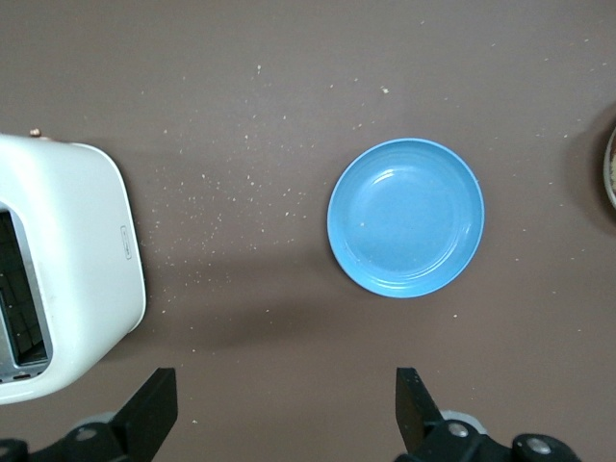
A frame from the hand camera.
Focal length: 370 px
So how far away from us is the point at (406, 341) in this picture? 50.9 centimetres
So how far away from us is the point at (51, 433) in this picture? 48.0 centimetres
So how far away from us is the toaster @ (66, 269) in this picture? 30.1 centimetres
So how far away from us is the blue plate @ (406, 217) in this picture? 47.6 centimetres
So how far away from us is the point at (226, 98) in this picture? 44.0 centimetres
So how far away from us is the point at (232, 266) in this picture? 47.0 centimetres
